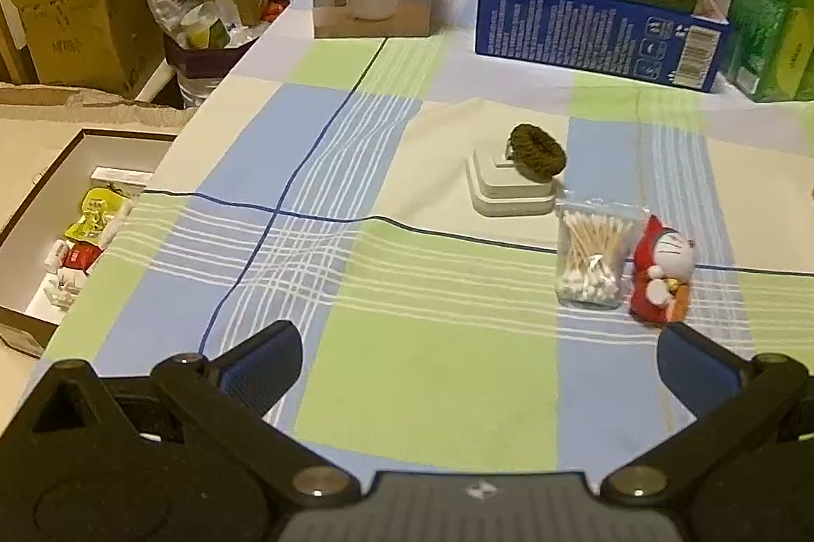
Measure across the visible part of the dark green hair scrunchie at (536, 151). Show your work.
Real size ≈ 4.7 cm
Edges: (512, 130), (557, 175)
Size in pixels = sqrt((557 - 512)^2 + (175 - 130)^2) = 64 px
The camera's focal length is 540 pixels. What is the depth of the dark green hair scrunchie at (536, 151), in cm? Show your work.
Depth = focal length * real size / size in pixels = 540 * 4.7 / 64 = 39.7 cm
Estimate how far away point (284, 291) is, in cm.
33.8
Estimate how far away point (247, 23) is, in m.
1.029
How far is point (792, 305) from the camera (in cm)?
36.9
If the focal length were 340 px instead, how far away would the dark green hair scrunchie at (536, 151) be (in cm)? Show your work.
Depth = focal length * real size / size in pixels = 340 * 4.7 / 64 = 25.0 cm
